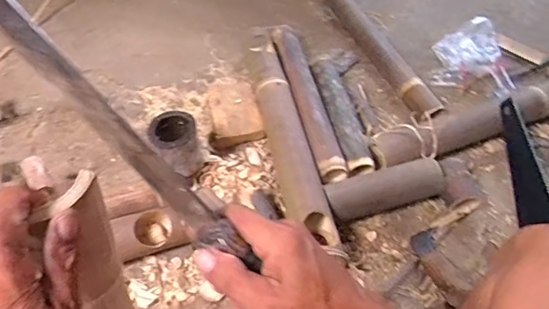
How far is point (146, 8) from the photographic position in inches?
50.00

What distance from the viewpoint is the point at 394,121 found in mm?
1046

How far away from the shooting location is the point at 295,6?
130.2 centimetres

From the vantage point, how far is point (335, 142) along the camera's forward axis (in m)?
0.92

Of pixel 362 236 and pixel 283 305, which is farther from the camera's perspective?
pixel 362 236

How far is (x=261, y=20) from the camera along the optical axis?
4.160ft

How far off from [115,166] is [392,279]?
2.074 ft

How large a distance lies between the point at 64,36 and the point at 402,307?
1.06 metres

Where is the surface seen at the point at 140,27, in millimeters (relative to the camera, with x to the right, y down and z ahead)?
(-383, -363, 1234)

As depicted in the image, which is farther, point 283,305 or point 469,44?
point 469,44

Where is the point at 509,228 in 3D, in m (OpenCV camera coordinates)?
(0.484, 0.152, 0.887)

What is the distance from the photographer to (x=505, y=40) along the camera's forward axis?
3.845ft

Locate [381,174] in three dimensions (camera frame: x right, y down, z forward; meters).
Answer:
(0.221, 0.042, 0.892)

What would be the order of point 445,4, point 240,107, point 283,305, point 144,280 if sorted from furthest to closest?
point 445,4 → point 240,107 → point 144,280 → point 283,305

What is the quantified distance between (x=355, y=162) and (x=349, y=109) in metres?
0.15

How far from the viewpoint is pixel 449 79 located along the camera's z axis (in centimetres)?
109.9

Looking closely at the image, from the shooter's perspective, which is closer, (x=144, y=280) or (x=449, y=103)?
(x=144, y=280)

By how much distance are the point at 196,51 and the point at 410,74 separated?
0.57m

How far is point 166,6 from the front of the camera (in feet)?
4.24

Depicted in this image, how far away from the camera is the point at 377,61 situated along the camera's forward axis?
1130 mm

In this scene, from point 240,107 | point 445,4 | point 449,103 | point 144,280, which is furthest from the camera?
point 445,4

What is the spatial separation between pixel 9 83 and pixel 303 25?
0.79 meters

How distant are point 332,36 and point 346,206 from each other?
54.2 centimetres
